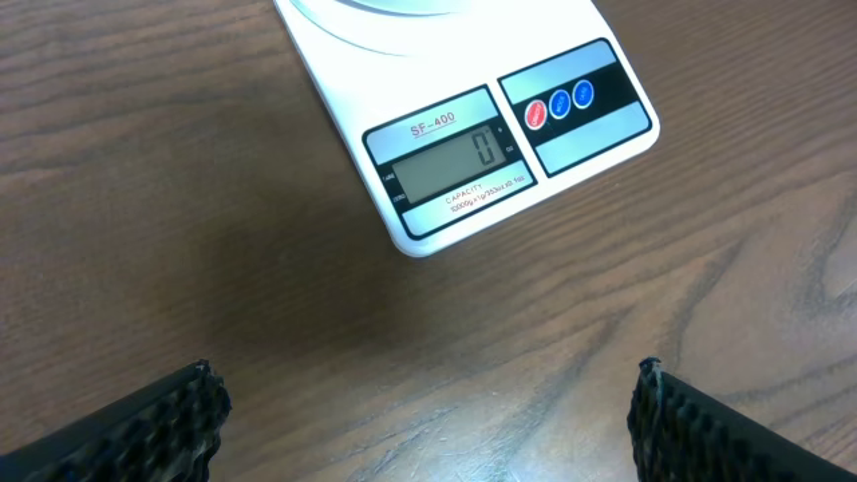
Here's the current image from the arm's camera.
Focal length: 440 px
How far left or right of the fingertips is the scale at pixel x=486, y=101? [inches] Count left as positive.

-1.0

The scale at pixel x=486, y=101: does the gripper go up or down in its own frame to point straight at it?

up

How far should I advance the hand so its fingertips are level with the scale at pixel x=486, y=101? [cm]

14.7

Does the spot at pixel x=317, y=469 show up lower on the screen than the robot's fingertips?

yes

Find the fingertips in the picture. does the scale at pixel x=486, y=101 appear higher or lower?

higher

